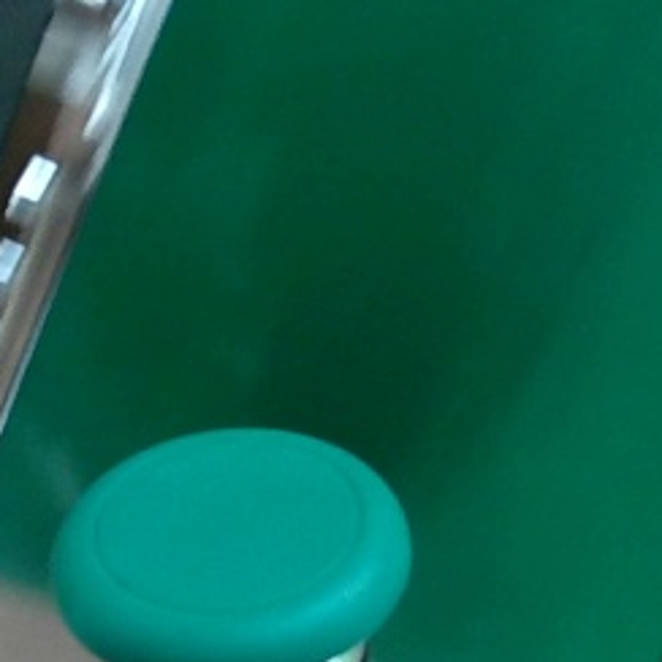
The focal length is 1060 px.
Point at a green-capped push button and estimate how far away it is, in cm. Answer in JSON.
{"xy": [229, 557], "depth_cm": 11.4}
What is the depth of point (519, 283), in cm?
18.5
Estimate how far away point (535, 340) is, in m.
0.190
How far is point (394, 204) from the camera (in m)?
0.175
